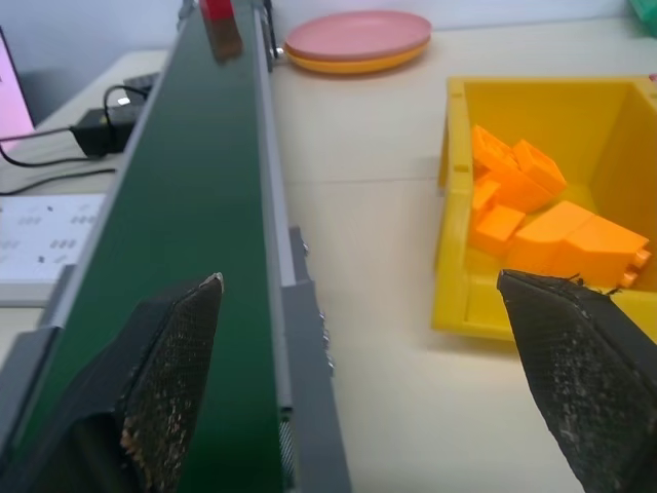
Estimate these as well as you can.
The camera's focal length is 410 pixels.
Measure the straight-line distance from point (65, 294) to point (112, 359).
A: 13.4 cm B: 7.4 cm
A: 13.4 cm
Which is closer to where the photo was taken from, point (551, 223) or point (112, 359)?
A: point (551, 223) B: point (112, 359)
B: point (112, 359)
in the picture how much farther away point (65, 294) is than point (259, 405)
A: 8.3 cm B: 4.7 cm
B: 4.7 cm
